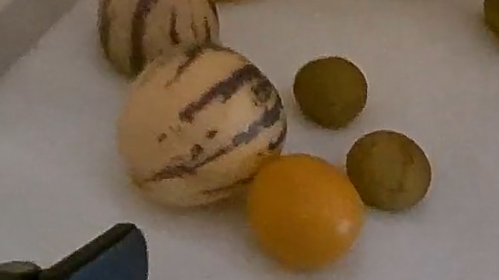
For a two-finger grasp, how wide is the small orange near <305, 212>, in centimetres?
Roughly 3.2 centimetres.
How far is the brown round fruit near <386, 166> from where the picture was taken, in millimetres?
209 millimetres or so.
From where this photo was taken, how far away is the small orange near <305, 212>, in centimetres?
17.9 centimetres from the camera.
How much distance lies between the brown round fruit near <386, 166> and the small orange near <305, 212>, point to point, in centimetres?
I get 4.1 centimetres.
